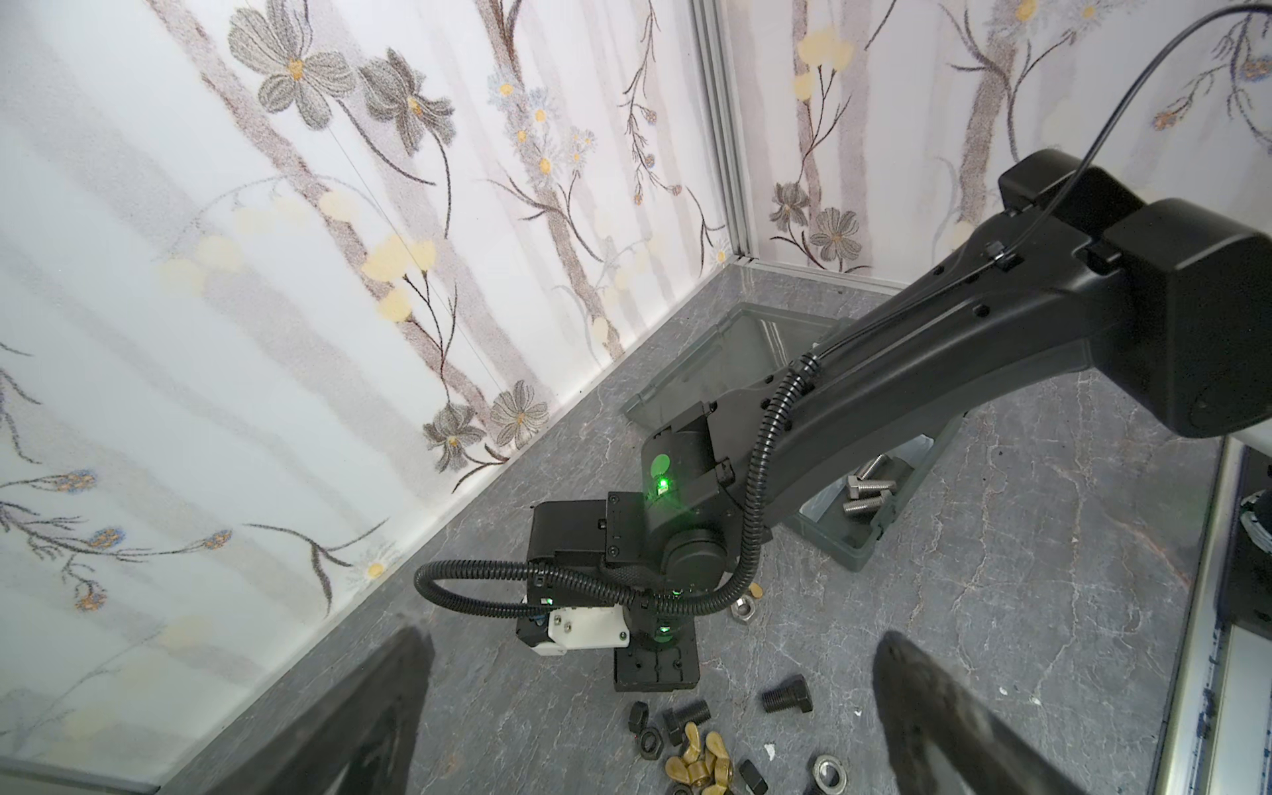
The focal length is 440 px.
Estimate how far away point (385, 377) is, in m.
0.572
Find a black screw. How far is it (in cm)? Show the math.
Location: (788, 697)
Edges: (762, 706), (808, 691)
Apparent size = sqrt((808 - 762)^2 + (706 - 691)^2) = 48 px
True size: about 4.1 cm
Depth = focal length * true size / apparent size = 440 * 4.1 / 48 = 37.6 cm
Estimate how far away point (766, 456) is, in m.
0.220
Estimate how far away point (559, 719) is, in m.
0.424
